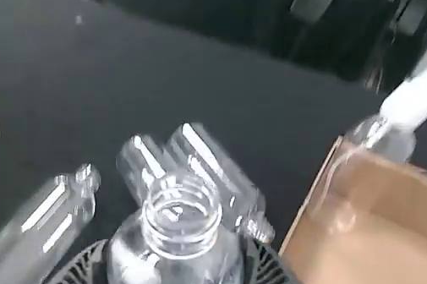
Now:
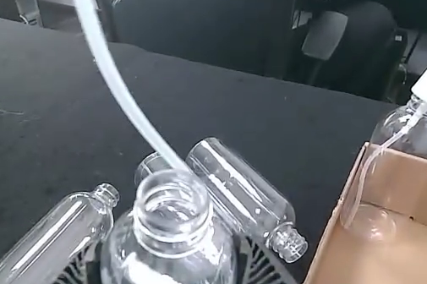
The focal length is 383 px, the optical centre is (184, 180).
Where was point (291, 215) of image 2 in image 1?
[262, 204]
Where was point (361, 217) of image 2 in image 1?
[326, 208]
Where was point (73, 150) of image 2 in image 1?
[55, 123]
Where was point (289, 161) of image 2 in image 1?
[266, 145]
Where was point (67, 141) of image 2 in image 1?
[48, 113]
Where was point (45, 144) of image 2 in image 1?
[25, 115]
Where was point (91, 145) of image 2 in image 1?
[73, 119]
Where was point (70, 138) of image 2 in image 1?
[51, 109]
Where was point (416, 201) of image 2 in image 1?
[376, 197]
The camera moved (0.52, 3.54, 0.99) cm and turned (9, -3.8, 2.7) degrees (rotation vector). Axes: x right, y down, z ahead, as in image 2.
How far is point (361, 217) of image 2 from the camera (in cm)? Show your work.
Same point in image 1: (326, 208)
Lens distortion: small
Without the rotation = (326, 208) rotated by (-9, 3.8, -2.7) degrees = (362, 264)
Parallax in y = 264 - 217 = 47 px
Pixels from centre = 264 - 180 = 84 px
Depth = (focal length * move down - pixels from centre * move ahead) / parallax = (383 * 3.54 - 84 * 0.99) / 47 = (1355.82 - 83.16) / 47 = 1272.66 / 47 = 27.1 cm
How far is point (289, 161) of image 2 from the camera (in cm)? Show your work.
Same point in image 1: (266, 145)
Lens distortion: small
Without the rotation = (266, 145) rotated by (-9, 3.8, -2.7) degrees = (292, 201)
Parallax in y = 201 - 161 = 40 px
Pixels from centre = 201 - 180 = 21 px
Depth = (focal length * move down - pixels from centre * move ahead) / parallax = (383 * 3.54 - 21 * 0.99) / 40 = (1355.82 - 20.79) / 40 = 1335.03 / 40 = 33.4 cm
